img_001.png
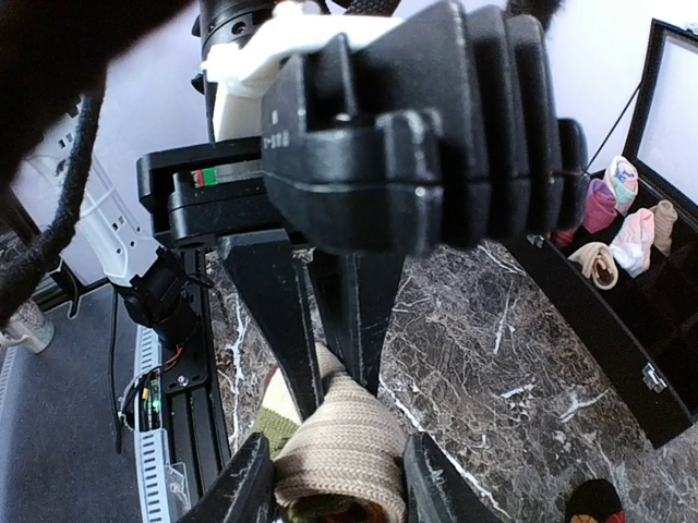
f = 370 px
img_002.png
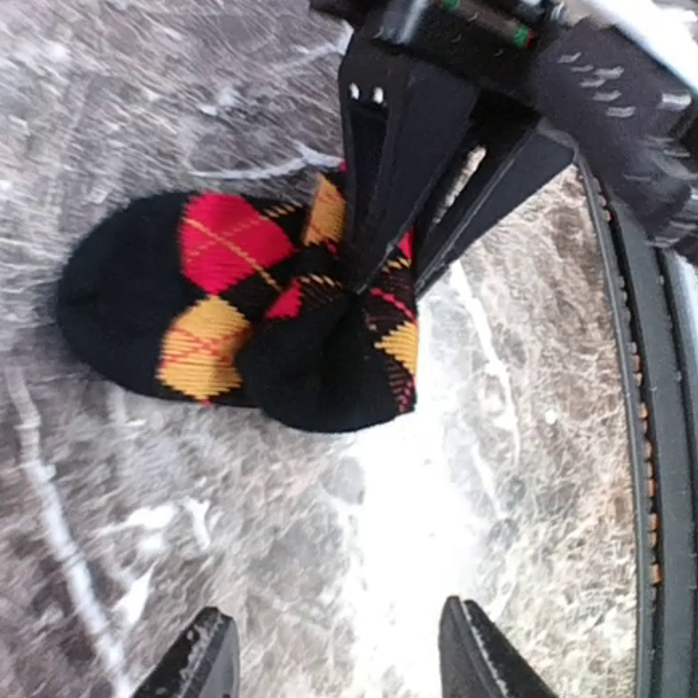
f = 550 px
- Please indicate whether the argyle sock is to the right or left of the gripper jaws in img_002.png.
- Left
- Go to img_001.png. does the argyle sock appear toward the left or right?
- Right
